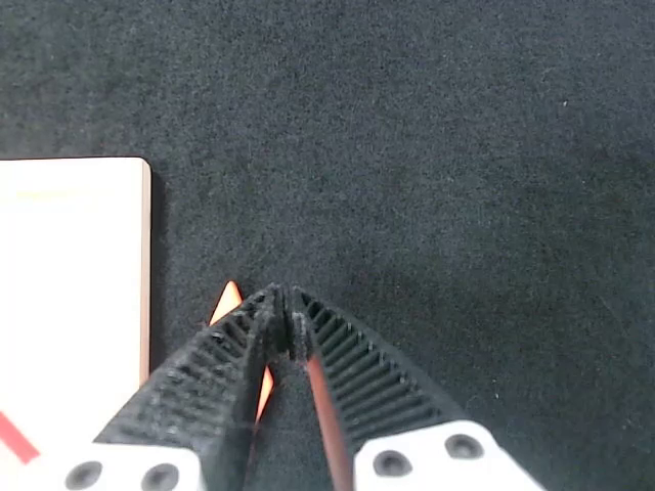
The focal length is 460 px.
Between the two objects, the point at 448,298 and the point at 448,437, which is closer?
the point at 448,437

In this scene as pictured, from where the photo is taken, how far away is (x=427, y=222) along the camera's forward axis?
0.163 m

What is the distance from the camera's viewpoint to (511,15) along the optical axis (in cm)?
18.0

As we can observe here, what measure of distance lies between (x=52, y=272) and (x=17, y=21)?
97 millimetres

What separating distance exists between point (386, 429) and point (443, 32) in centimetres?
15.1

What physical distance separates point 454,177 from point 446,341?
5.7cm

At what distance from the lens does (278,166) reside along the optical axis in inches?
6.48

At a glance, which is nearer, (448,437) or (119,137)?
(448,437)

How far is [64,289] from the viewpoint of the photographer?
0.497 feet

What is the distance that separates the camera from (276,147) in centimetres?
16.6

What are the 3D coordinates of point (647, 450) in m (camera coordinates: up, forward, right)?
(-0.069, 0.150, 0.106)

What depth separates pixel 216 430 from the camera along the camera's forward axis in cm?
8.3

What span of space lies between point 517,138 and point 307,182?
0.078 meters

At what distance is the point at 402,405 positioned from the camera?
0.088 meters

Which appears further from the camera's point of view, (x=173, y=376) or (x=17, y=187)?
(x=17, y=187)

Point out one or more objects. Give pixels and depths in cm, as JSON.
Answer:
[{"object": "wooden tray", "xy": [73, 275], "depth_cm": 15.2}]

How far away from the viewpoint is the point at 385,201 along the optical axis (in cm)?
16.4

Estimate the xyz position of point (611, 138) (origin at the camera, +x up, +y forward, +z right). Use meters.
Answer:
(0.037, 0.171, 0.106)
